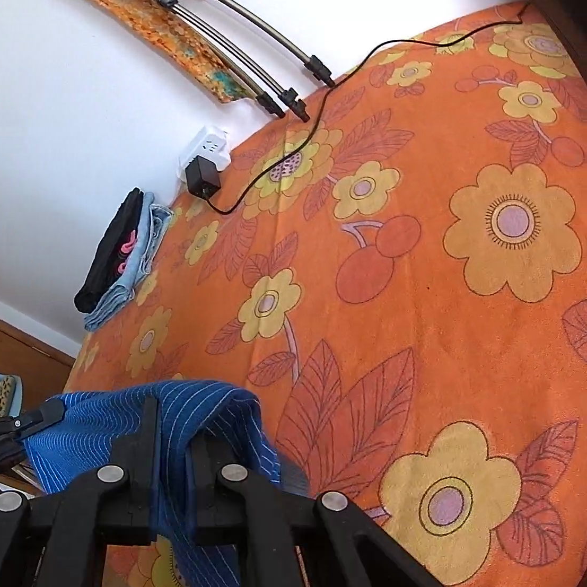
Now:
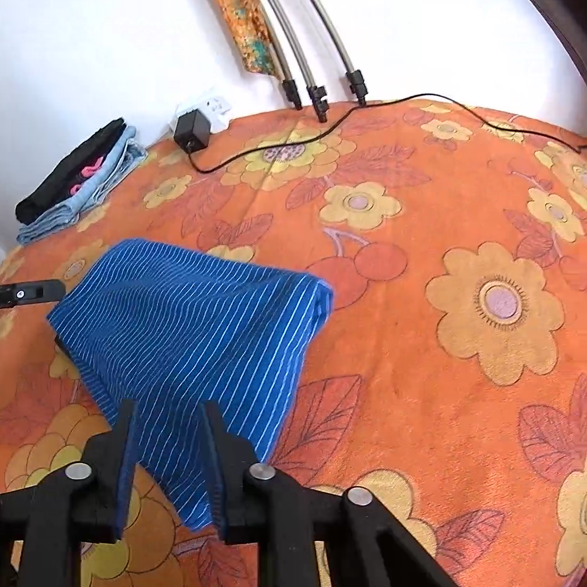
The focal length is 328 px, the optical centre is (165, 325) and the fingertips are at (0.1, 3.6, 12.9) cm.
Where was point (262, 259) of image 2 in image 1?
[301, 277]
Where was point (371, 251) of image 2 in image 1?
[387, 229]
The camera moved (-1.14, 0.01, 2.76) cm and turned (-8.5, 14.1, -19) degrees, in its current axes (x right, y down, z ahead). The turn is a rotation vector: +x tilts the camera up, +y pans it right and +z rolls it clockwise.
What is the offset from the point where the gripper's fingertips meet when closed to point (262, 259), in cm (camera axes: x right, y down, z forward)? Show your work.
In image 1: (301, 277)
Lens distortion: too large to triangulate
Depth by eye ≈ 23.1 cm
Right of the camera ≈ 7.2 cm
Down from the camera ≈ -4.9 cm
Offset = (right, down, depth) − fingertips = (7.2, -4.9, 23.1) − (0.1, 3.6, 12.9) = (7.1, -8.5, 10.2) cm
Would the fingertips close on that exact spot? no
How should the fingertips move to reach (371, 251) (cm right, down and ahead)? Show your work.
In image 1: (387, 229)
Lens distortion: too large to triangulate
Depth by eye ≈ 18.3 cm
Right of the camera ≈ 13.8 cm
Down from the camera ≈ -5.0 cm
Offset = (right, down, depth) − fingertips = (13.8, -5.0, 18.3) − (0.1, 3.6, 12.9) = (13.7, -8.6, 5.4) cm
Would the fingertips close on that exact spot? no
